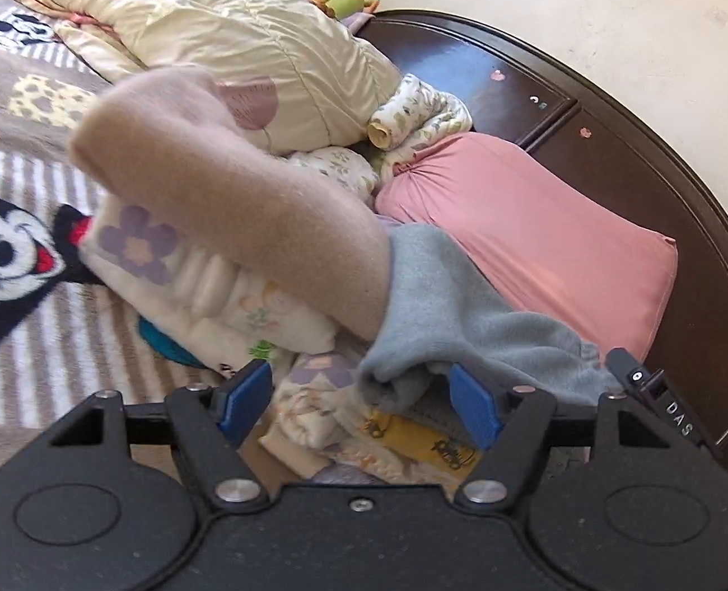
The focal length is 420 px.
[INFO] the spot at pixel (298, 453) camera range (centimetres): 28.5
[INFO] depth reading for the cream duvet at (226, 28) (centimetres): 55.7
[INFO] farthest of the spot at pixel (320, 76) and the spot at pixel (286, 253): spot at pixel (320, 76)
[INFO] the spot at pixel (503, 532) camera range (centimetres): 5.2
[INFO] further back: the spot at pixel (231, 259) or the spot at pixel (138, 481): spot at pixel (231, 259)
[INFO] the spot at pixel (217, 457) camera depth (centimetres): 7.0
